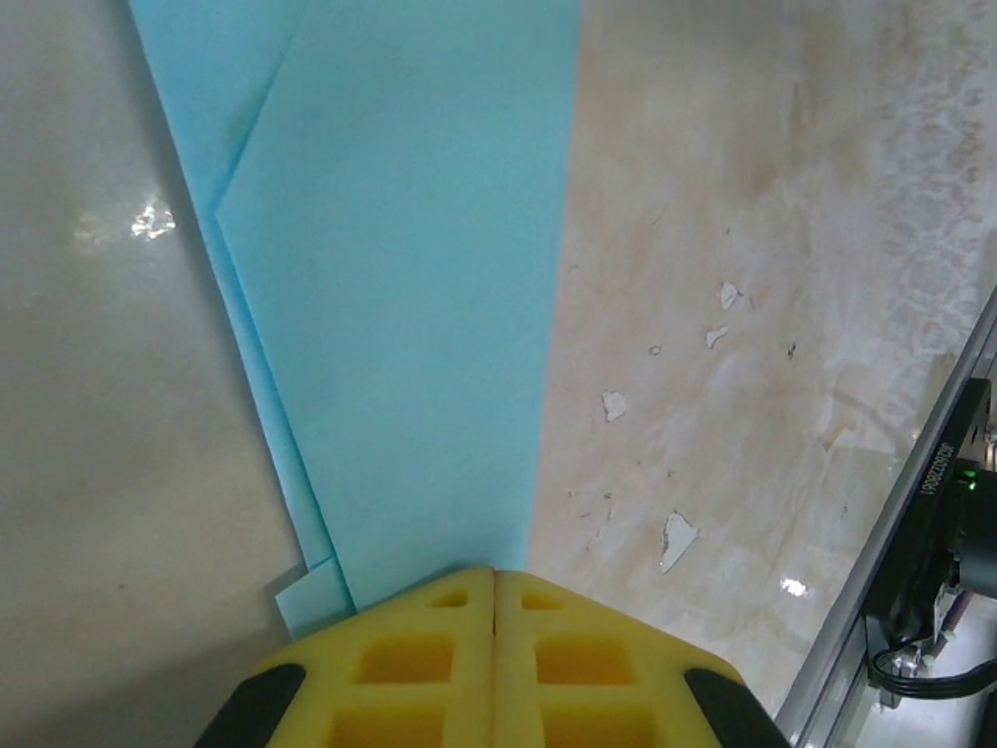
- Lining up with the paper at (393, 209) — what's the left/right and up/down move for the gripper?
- 0.013 metres to the left, 0.057 metres up
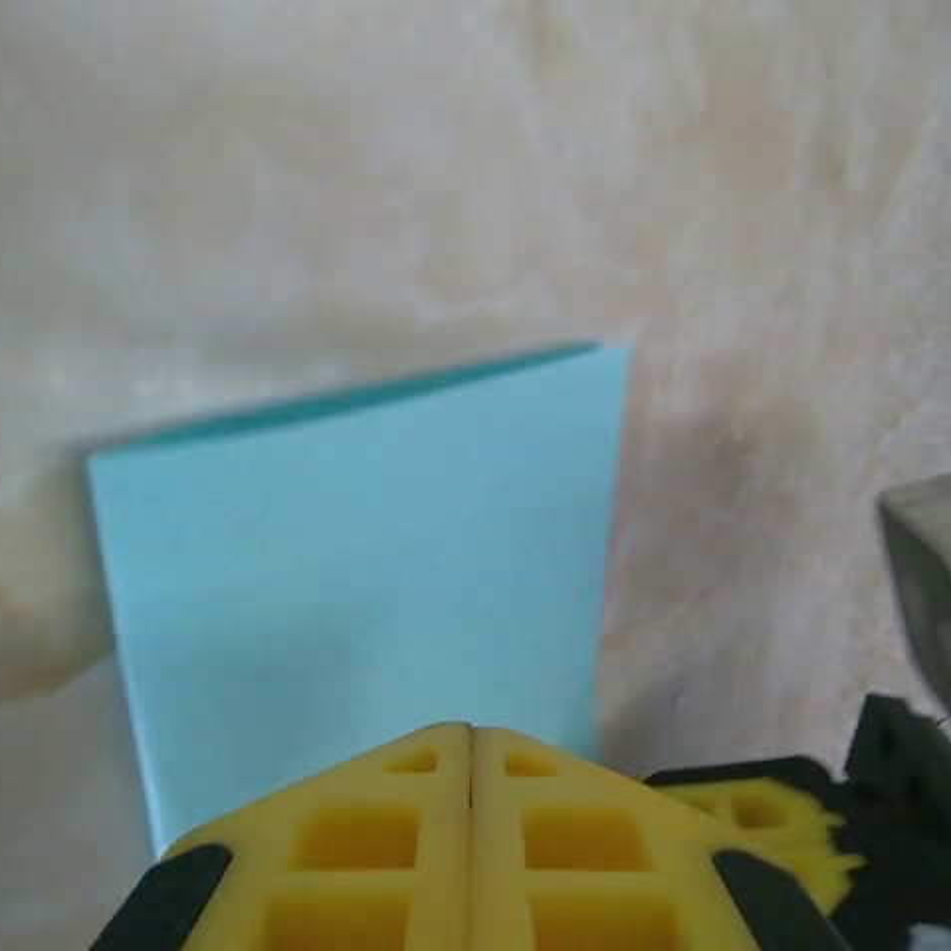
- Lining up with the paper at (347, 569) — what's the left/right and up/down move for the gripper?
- 0.018 metres to the left, 0.010 metres up
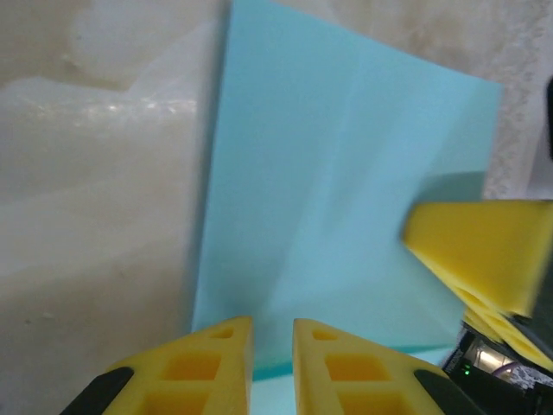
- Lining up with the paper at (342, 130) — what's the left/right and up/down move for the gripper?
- 0.021 metres to the right, 0.048 metres up
